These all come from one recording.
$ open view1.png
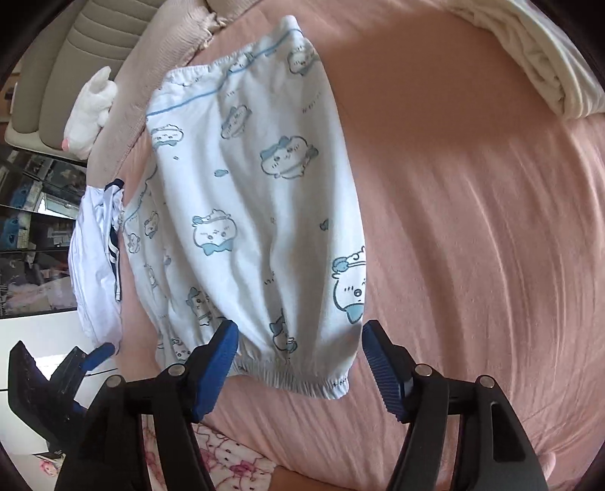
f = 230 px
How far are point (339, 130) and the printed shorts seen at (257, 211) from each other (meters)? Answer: About 0.084 m
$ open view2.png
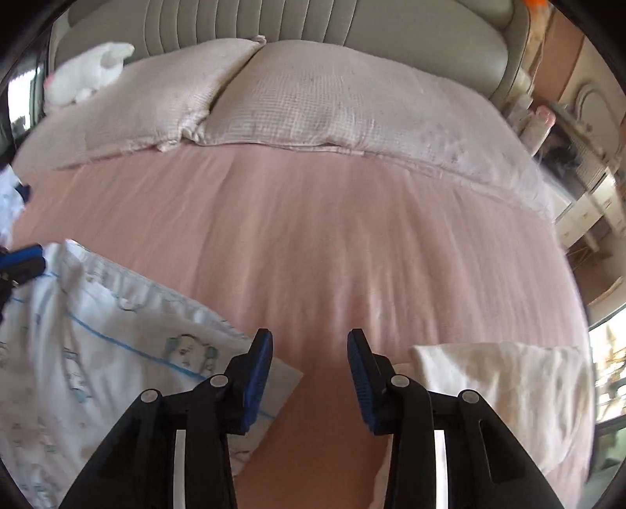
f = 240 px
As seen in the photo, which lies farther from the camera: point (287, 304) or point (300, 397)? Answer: Point (287, 304)
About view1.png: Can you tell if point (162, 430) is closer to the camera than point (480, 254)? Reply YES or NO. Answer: YES
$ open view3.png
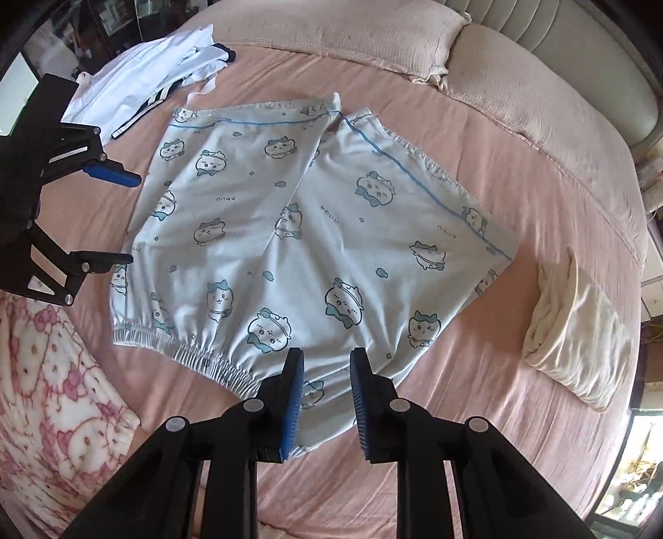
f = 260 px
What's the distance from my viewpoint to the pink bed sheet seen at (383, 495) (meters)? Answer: About 0.179 m
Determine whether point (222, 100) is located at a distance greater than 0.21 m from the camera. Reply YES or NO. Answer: YES
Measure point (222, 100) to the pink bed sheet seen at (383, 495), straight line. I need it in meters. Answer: About 0.534 m
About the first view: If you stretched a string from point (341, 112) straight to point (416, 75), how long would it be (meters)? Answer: About 0.069 m
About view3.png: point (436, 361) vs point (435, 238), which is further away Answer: Point (435, 238)
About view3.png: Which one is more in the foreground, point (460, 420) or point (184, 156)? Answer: Point (460, 420)
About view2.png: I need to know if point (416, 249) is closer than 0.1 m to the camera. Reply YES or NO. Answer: NO
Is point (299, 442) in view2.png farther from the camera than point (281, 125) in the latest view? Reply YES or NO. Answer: NO
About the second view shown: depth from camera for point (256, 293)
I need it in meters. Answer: About 0.168 m
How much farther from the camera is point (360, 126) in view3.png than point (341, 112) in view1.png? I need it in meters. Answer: 0.143 m
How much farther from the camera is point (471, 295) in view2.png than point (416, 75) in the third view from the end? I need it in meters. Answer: 0.074 m
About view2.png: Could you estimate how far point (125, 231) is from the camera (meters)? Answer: About 0.175 m
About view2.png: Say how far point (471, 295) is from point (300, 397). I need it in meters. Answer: About 0.174 m
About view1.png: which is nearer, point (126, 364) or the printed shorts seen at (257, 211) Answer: The printed shorts seen at (257, 211)
